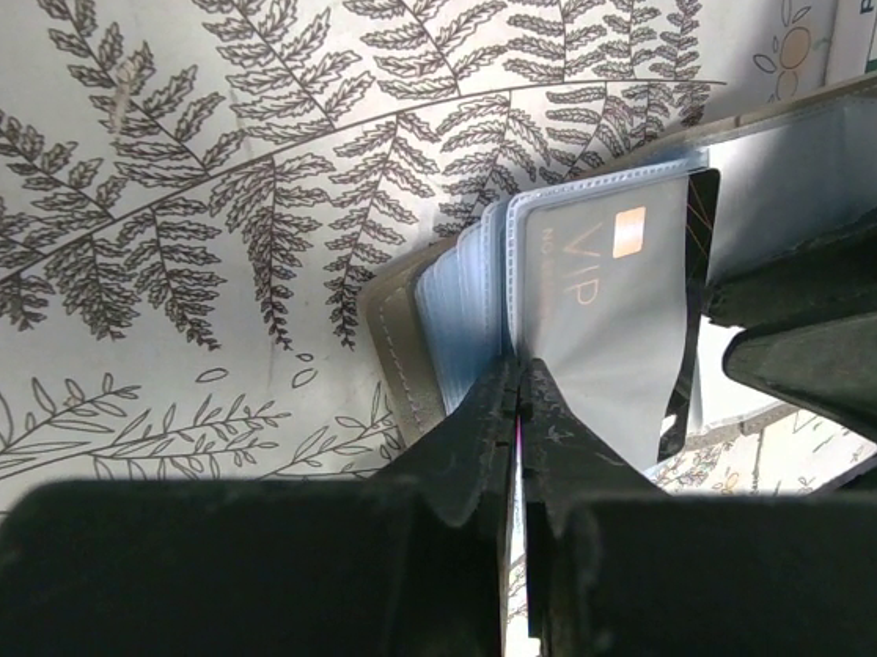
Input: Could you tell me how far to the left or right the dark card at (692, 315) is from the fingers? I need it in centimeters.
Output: 4.5 centimeters to the right.
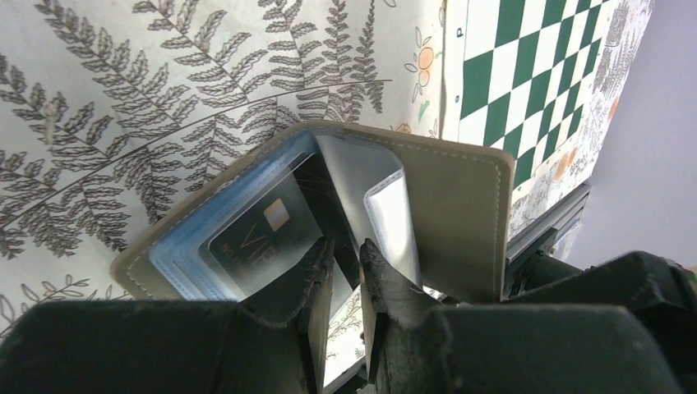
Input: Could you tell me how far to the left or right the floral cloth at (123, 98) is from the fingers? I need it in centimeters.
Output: 6.0 centimeters to the left.
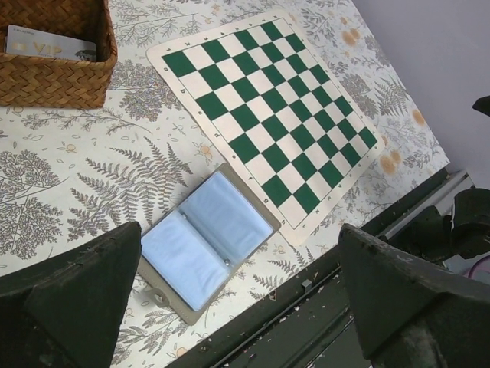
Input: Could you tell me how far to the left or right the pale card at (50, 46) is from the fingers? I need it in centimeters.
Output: 21.0 centimeters to the left.
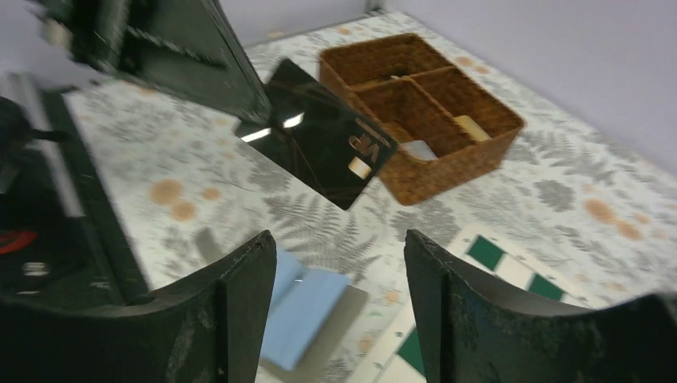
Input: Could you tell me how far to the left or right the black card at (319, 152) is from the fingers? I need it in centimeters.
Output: 1.2 centimeters to the left.
